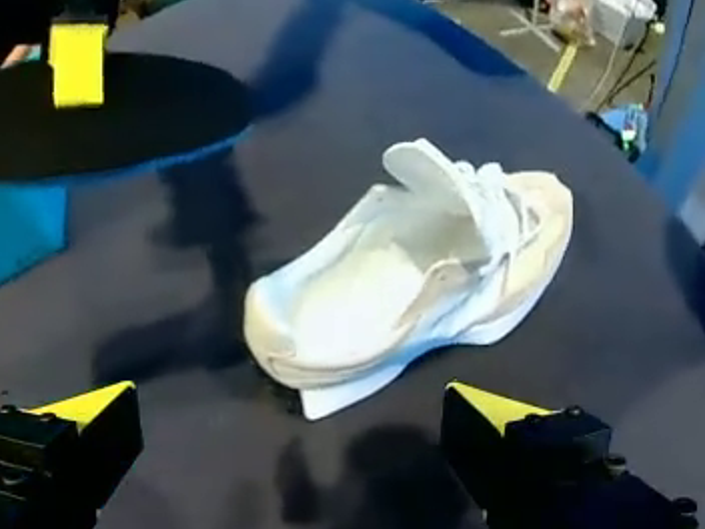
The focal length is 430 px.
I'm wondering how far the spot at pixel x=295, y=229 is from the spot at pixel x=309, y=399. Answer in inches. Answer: Just about 7.0 in.
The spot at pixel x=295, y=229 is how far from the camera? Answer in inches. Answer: 16.1 in.
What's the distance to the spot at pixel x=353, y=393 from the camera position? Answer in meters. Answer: The spot at pixel x=353, y=393 sits about 0.303 m away.
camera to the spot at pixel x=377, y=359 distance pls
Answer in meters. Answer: It's roughly 0.258 m from the lens.
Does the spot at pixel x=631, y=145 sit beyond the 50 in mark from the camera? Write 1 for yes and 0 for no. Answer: 0
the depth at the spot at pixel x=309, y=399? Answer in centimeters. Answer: Around 29.6 cm.
